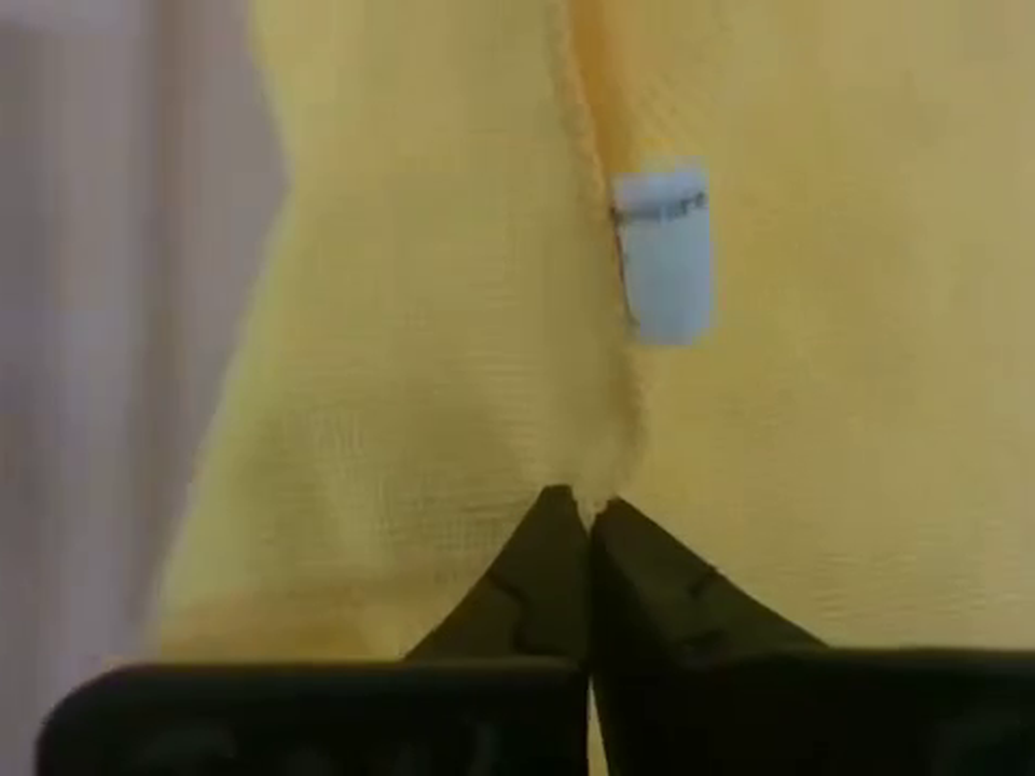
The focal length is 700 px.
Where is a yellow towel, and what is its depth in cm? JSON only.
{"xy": [906, 442], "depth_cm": 12.5}
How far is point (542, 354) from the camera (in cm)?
12.7
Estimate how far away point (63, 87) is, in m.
0.138
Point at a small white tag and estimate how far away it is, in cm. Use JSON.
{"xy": [663, 197], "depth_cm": 12.5}
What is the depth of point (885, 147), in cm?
12.7
